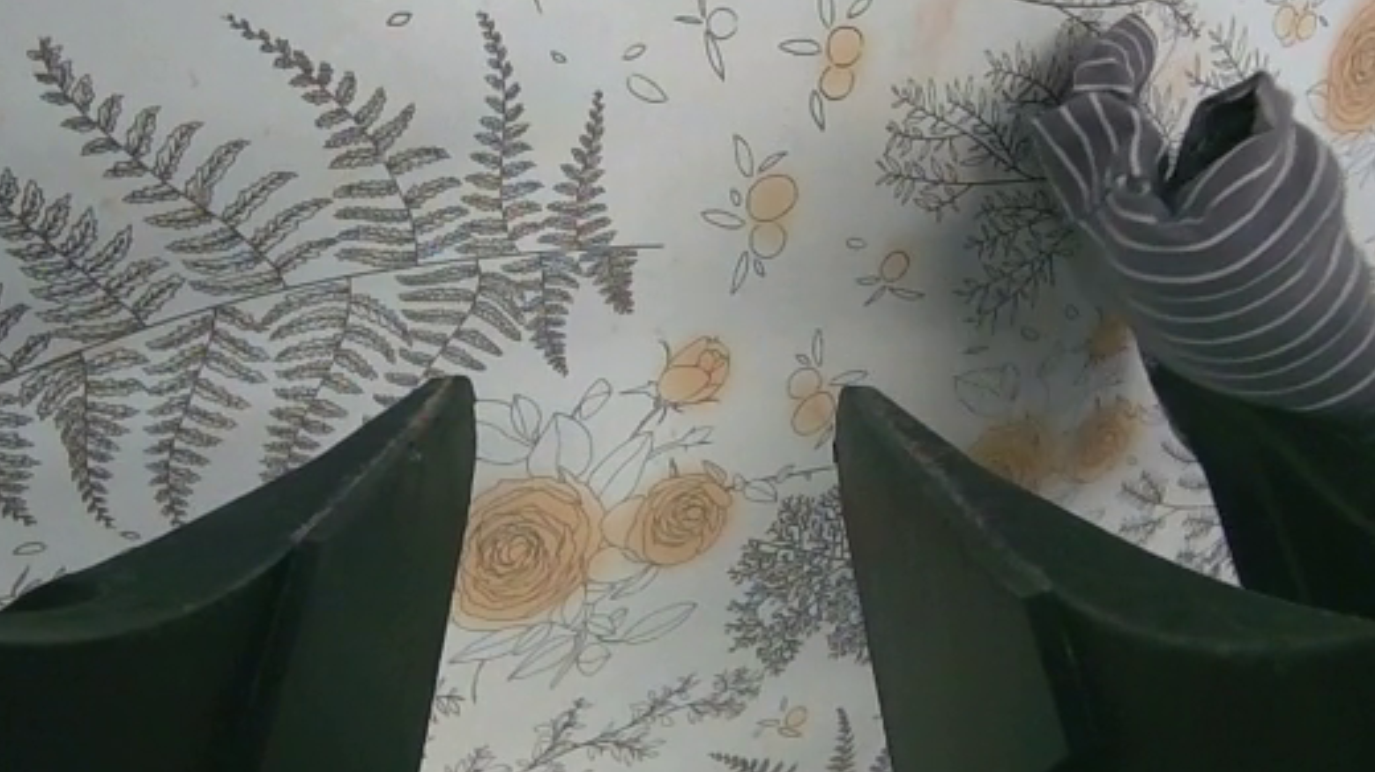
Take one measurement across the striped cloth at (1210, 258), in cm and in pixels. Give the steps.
Physical size ~ 5.1 cm
Edges: (1115, 306), (1342, 192)
Size in pixels = sqrt((1342 - 1115)**2 + (306 - 192)**2) = 254 px
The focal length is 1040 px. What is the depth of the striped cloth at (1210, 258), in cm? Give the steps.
Depth = focal length * physical size / size in pixels = 1040 * 5.1 / 254 = 20.9 cm
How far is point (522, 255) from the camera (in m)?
0.211
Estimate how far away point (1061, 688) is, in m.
0.066
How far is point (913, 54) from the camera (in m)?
0.236
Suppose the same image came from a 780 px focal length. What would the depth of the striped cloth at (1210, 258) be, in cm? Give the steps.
Depth = focal length * physical size / size in pixels = 780 * 5.1 / 254 = 15.7 cm
